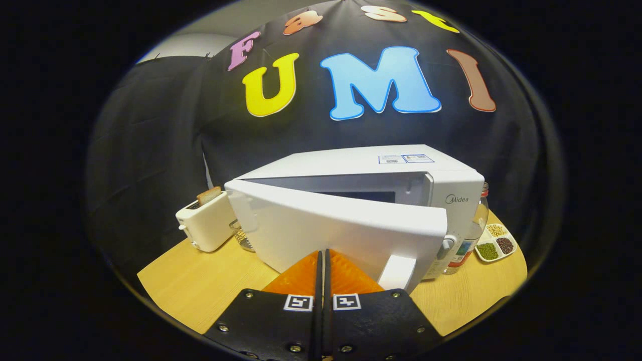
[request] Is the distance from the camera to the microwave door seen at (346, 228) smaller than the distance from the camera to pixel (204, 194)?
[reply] yes
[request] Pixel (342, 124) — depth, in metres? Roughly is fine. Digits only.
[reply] 0.50
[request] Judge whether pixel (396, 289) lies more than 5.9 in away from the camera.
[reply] no
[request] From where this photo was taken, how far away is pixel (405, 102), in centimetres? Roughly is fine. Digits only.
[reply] 39
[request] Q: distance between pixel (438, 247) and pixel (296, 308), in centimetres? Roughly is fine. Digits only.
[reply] 10
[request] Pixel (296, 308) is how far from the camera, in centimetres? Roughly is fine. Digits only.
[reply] 6
